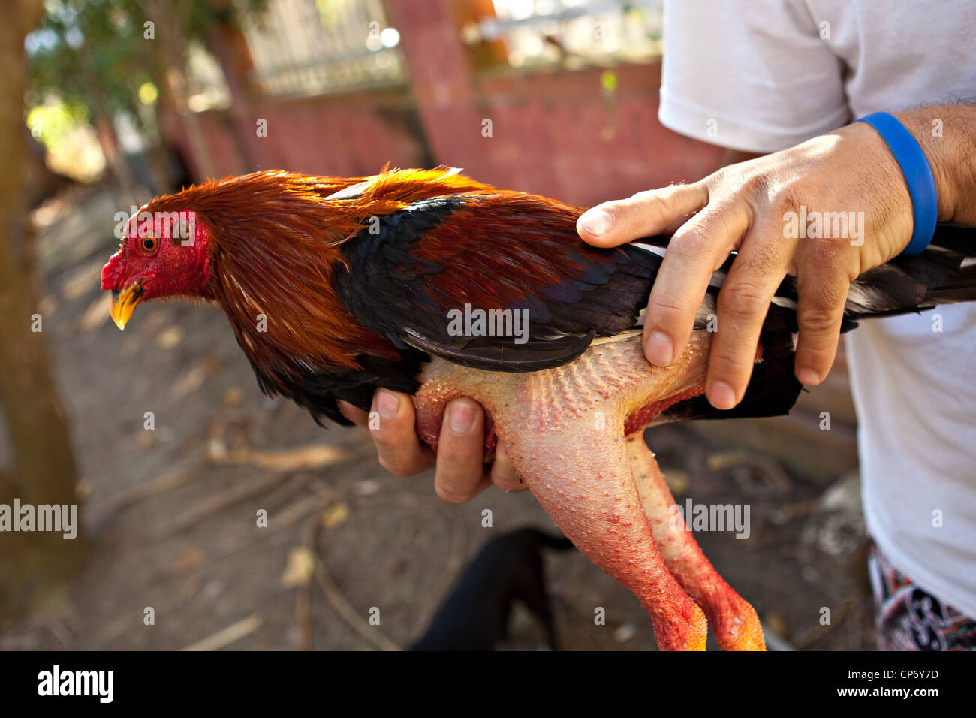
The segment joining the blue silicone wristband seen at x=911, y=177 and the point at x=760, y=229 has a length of 0.075 m.
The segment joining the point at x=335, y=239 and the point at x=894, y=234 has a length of 0.268 m.
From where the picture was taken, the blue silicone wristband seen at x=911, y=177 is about 0.375 m away.
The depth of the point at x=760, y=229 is 0.372 m.
